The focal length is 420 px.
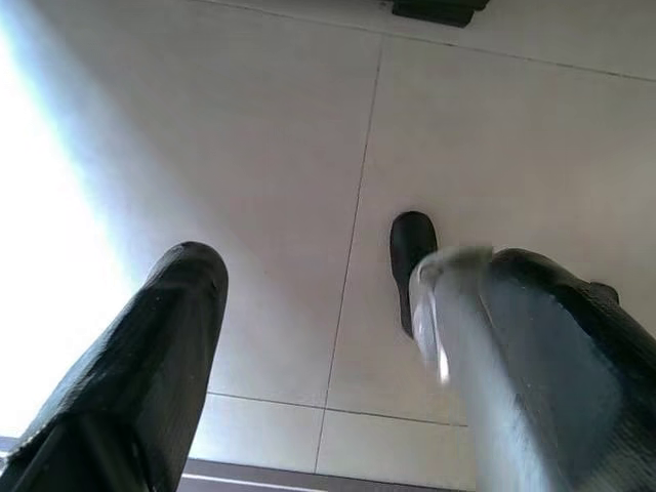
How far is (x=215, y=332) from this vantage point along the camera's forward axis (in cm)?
8.9

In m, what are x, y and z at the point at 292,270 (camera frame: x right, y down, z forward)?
(-0.058, 0.037, 0.624)

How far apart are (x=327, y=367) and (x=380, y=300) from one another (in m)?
0.134

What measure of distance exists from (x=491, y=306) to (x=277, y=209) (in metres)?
0.530

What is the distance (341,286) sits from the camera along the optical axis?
0.634 metres

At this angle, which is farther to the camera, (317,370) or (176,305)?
(317,370)

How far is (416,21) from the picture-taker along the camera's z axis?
597 mm

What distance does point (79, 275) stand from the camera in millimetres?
639

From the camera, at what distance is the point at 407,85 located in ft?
1.970

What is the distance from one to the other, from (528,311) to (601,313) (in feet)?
0.049

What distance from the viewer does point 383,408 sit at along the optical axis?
67.6 centimetres

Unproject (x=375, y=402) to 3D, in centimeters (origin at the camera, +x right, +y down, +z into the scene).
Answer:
(7.1, 25.4, 67.3)

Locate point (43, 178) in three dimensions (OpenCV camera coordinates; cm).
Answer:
(-42.8, -9.8, 61.8)

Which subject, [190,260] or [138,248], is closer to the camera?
[190,260]

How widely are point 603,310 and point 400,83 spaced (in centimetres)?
58.6

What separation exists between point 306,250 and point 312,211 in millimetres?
58

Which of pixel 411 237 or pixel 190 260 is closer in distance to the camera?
pixel 190 260

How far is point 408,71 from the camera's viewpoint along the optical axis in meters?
0.598

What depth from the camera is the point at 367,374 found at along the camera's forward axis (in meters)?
0.664

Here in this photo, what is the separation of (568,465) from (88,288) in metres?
0.707

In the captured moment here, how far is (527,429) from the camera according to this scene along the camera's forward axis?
8.1 centimetres
